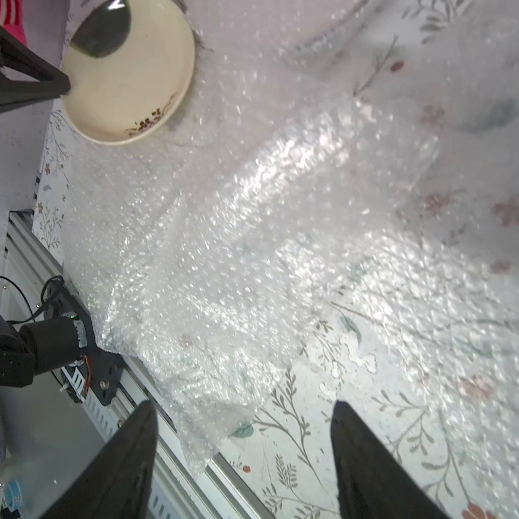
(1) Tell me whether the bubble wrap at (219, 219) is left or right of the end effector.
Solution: left
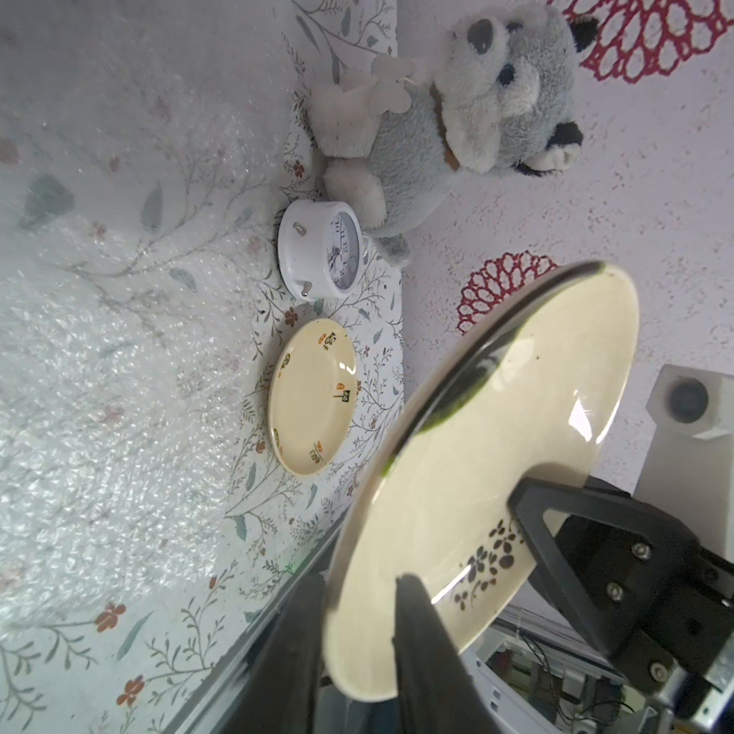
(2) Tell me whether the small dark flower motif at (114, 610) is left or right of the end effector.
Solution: left
